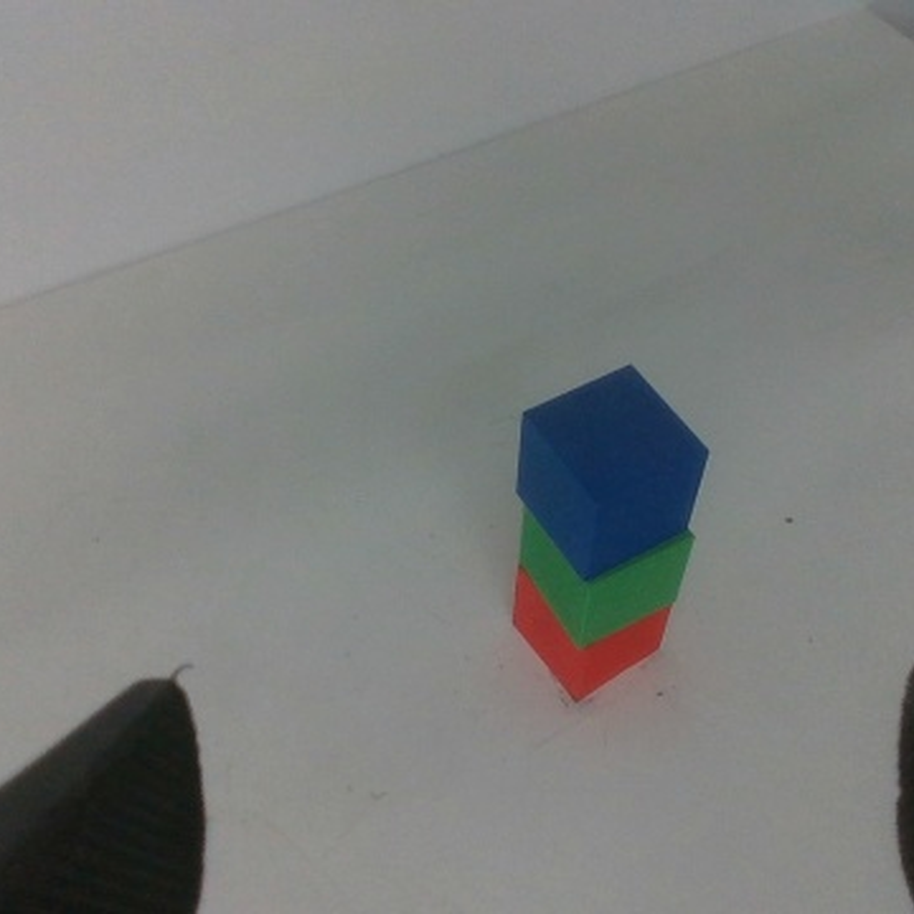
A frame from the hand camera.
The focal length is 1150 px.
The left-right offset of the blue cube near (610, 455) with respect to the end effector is 3.1 centimetres right.
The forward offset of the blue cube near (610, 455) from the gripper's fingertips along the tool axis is 28.2 centimetres.
